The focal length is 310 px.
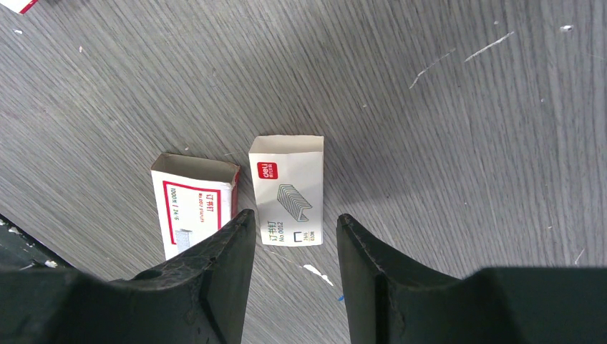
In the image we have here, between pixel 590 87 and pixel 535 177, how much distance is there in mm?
43

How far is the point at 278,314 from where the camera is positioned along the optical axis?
8.94 inches

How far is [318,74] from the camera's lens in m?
0.12

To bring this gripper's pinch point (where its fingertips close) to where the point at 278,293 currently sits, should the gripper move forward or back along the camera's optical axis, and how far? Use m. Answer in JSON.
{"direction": "forward", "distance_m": 0.062}

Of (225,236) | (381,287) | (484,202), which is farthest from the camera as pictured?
(484,202)

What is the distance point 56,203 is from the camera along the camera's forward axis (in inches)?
6.89

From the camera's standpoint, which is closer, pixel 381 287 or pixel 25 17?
pixel 381 287

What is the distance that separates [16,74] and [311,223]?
0.14 metres

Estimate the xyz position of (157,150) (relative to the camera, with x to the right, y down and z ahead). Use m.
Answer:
(-0.069, -0.012, 0.149)

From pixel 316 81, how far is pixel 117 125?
0.09 metres

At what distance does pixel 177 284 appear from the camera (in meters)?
0.06

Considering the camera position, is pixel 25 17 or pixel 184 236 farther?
pixel 184 236

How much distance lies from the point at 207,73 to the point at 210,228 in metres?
0.07

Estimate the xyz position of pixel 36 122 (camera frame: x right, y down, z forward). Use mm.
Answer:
(-124, -25, 144)

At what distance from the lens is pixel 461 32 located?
0.361 feet

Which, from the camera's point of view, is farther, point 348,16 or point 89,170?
point 89,170

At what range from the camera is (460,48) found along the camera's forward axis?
4.45 inches

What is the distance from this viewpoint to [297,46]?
11.7cm

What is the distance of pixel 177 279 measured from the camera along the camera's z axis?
0.06m

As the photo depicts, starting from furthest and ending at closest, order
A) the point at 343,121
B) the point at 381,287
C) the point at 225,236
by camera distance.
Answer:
the point at 343,121 → the point at 225,236 → the point at 381,287

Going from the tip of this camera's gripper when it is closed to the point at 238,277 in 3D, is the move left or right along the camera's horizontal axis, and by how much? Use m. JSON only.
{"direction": "left", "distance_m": 0.018}

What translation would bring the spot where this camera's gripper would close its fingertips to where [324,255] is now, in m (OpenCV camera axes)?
(0.018, 0.029, 0.036)

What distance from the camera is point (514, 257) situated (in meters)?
0.18

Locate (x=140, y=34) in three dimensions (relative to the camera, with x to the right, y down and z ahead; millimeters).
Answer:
(-61, -54, 118)

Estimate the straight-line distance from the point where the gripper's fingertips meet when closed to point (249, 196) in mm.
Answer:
28

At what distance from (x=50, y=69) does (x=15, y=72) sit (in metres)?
0.02

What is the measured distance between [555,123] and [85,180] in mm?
225
